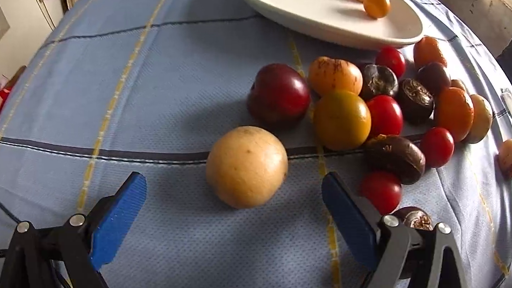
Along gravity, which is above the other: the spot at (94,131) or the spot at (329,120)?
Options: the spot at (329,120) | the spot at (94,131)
the spot at (329,120)
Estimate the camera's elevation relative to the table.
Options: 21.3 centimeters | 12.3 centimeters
12.3 centimeters
